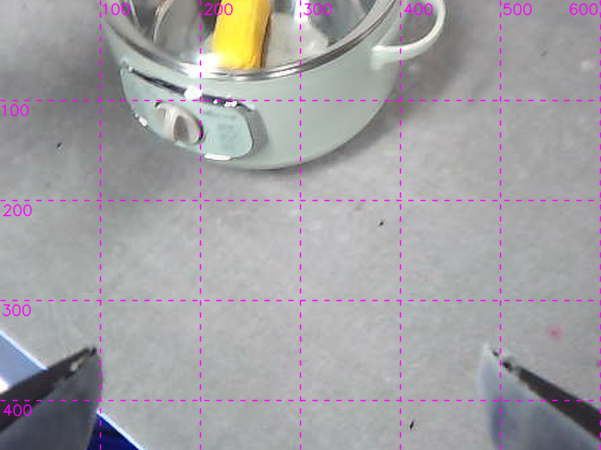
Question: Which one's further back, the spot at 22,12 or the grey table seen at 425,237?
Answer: The spot at 22,12

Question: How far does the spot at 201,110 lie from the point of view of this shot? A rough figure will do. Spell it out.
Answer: Forty-four centimetres

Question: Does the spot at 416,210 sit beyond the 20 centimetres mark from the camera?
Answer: Yes

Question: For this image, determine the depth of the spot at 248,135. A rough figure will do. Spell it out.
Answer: Forty-six centimetres

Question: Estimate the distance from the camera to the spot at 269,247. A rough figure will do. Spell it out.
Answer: Fifty-one centimetres

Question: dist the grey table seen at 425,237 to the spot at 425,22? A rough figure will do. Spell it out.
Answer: Twenty-two centimetres

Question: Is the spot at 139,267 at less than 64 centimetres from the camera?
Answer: Yes

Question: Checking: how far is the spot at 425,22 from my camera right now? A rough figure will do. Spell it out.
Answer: Fifty-eight centimetres

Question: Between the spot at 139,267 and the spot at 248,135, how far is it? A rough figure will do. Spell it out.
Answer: Fifteen centimetres

